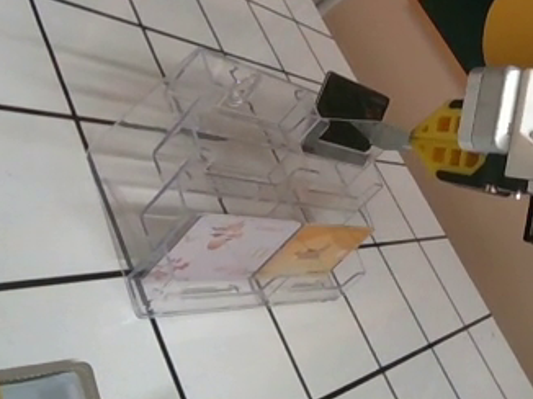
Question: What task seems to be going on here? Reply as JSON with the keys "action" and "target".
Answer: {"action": "placing or removing a flat item", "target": "clear plastic rack"}

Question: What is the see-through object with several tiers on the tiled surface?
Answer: It is a clear plastic rack or display stand with several slots.

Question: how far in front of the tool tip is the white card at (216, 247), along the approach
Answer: 8.9 inches

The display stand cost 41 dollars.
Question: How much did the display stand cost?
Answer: 41 dollars

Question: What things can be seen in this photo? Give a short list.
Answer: Clear plastic rack, cards, dark object, robot gripper, tiled surface, part of a container

